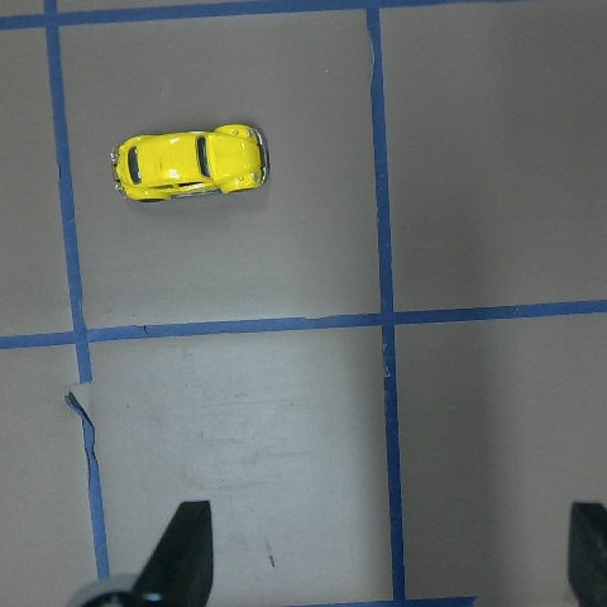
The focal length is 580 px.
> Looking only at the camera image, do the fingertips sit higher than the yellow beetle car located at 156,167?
No
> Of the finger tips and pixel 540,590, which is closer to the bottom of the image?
Pixel 540,590
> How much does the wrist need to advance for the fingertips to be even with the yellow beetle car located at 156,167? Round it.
0.27 meters
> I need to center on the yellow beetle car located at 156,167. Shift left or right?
Left
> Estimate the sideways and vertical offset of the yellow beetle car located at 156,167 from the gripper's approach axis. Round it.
0.15 meters to the left / 0.13 meters up
